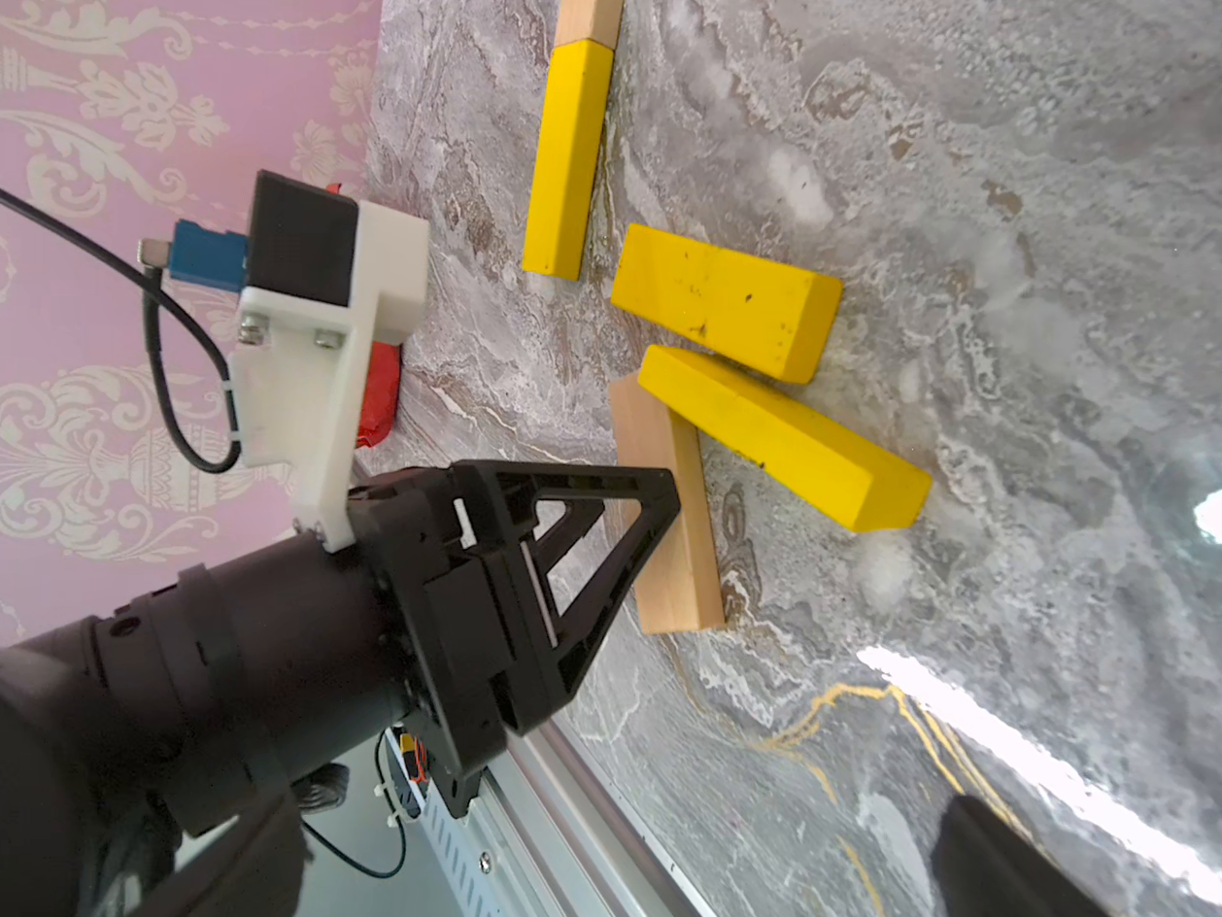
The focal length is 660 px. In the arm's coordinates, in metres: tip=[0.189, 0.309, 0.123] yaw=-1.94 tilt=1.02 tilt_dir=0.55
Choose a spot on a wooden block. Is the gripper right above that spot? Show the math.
Wooden block: at (678, 585)
Where the gripper would land: (969, 706)
Gap right in the picture ≈ -0.090 m
Gap up in the picture ≈ 0.021 m
Picture right, in the arm's axes = (cos(yaw), sin(yaw)) = (cos(-1.94), sin(-1.94)) = (-0.361, -0.933)
Picture up, in the arm's axes = (-sin(yaw), cos(yaw)) = (0.933, -0.361)
Move = gap right × picture right + gap up × picture up = -0.090 × (-0.361, -0.933) + 0.021 × (0.933, -0.361) = (0.052, 0.076) m
Target = tip + move = (0.189, 0.309) + (0.052, 0.076) = (0.241, 0.385) m
Length of the move = √(0.052² + 0.076²) = 0.092 m
Lined up (within 0.02 m)? 0.092 ≥ 0.02, so no
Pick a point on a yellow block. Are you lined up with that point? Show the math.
Yellow block: at (839, 471)
Where the gripper would land: (969, 706)
Gap right in the picture ≈ -0.014 m
Gap up in the picture ≈ 0.053 m
Picture right, in the arm's axes = (cos(yaw), sin(yaw)) = (cos(-1.94), sin(-1.94)) = (-0.361, -0.933)
Picture up, in the arm's axes = (-sin(yaw), cos(yaw)) = (0.933, -0.361)
Move = gap right × picture right + gap up × picture up = -0.014 × (-0.361, -0.933) + 0.053 × (0.933, -0.361) = (0.055, -0.006) m
Target = tip + move = (0.189, 0.309) + (0.055, -0.006) = (0.244, 0.303) m
Length of the move = √(0.055² + (-0.006)²) = 0.055 m
Lined up (within 0.02 m)? 0.055 ≥ 0.02, so no
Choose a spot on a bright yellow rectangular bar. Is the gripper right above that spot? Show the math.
Bright yellow rectangular bar: at (581, 63)
Where the gripper would land: (969, 706)
Gap right in the picture ≈ -0.136 m
Gap up in the picture ≈ 0.220 m
Picture right, in the arm's axes = (cos(yaw), sin(yaw)) = (cos(-1.94), sin(-1.94)) = (-0.361, -0.933)
Picture up, in the arm's axes = (-sin(yaw), cos(yaw)) = (0.933, -0.361)
Move = gap right × picture right + gap up × picture up = -0.136 × (-0.361, -0.933) + 0.220 × (0.933, -0.361) = (0.254, 0.047) m
Target = tip + move = (0.189, 0.309) + (0.254, 0.047) = (0.443, 0.356) m
Length of the move = √(0.254² + 0.047²) = 0.258 m
Lined up (within 0.02 m)? 0.258 ≥ 0.02, so no
